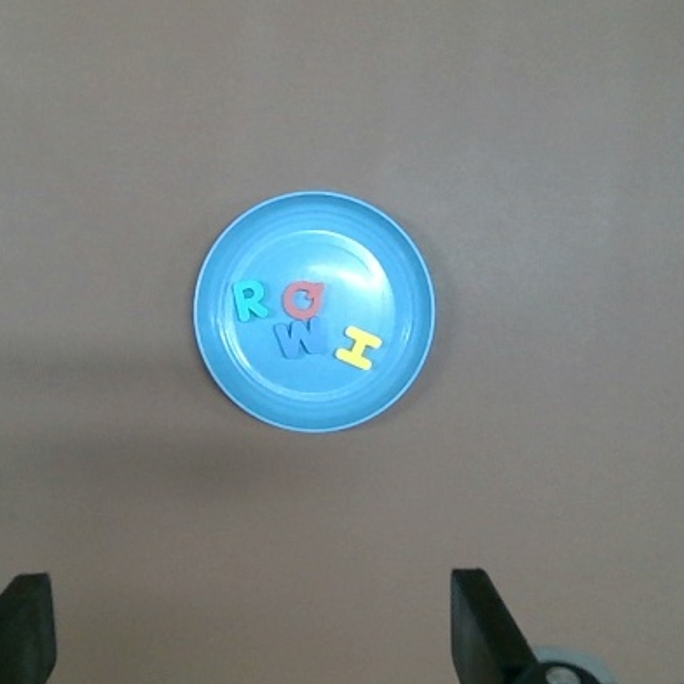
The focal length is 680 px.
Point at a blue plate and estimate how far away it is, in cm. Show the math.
Pixel: (316, 292)
Edges: (194, 312), (433, 312)
Size in the image = 433 - 194 = 239 px
True size: about 19.6 cm
Depth = focal length * true size / size in the image = 680 * 19.6 / 239 = 55.8 cm
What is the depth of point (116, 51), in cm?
57.1
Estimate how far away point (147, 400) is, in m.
0.589
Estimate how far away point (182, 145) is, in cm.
57.4
